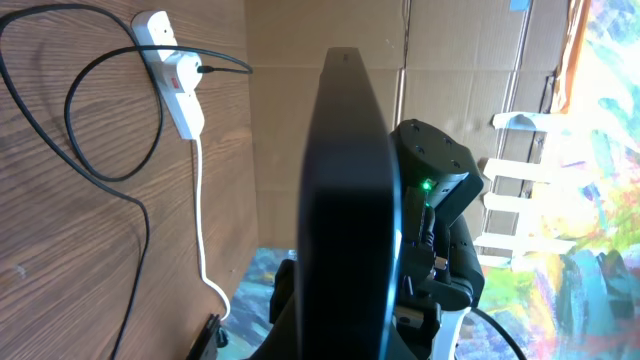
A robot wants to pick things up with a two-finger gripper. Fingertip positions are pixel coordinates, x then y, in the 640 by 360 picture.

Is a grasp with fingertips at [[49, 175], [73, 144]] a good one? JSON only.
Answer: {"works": true}

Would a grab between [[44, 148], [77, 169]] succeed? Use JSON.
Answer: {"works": false, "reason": "finger_hits_object"}

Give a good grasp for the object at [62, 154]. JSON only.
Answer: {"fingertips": [[39, 156], [56, 137]]}

